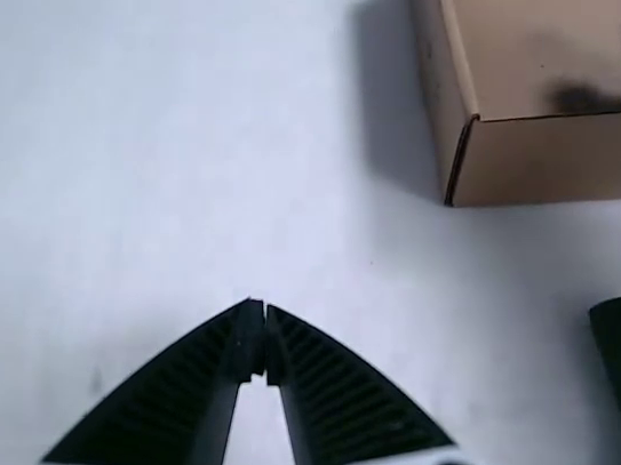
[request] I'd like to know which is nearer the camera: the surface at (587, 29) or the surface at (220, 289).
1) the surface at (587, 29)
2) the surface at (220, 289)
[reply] 2)
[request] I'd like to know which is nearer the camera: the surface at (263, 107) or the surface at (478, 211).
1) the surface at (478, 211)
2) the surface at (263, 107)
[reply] 1)
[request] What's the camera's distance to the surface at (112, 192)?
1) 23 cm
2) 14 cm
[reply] 1)
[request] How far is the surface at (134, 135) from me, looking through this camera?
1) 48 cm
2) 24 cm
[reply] 2)
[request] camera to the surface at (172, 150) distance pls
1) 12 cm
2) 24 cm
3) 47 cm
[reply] 2)
